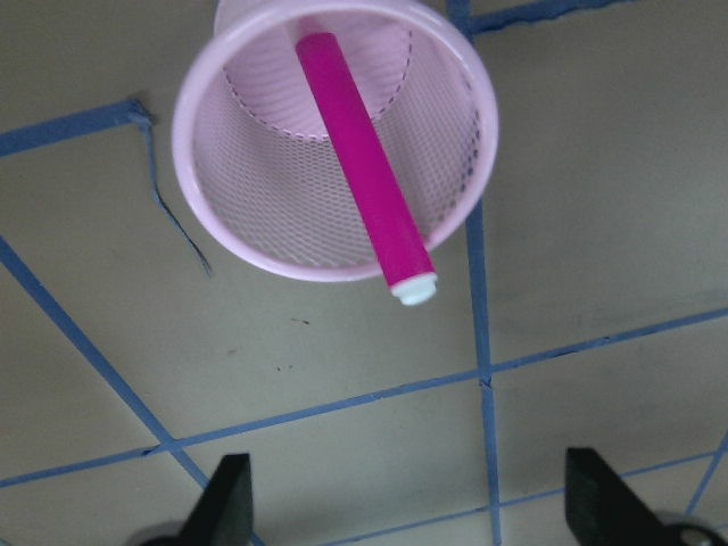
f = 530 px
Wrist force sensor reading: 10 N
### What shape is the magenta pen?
It is a long, straight cylinder.

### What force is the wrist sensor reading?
10 N

### I'd like the distance from the camera to the magenta pen @ (358, 159). Give it in centimeters. Leave out the unit.
15.9

### Distance of the point at (377, 502) relative to the point at (509, 57)? Give it in centimeters. Leave out the unit.
41.6

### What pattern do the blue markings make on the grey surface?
Crossing straight lines

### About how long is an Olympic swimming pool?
50 metres

### Please compute the straight-line distance between the point at (576, 428) and the magenta pen @ (358, 159). Give it in centimeters. Leave out the unit.
39.6

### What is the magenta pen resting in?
The magenta pen is resting in a pink mesh cup.

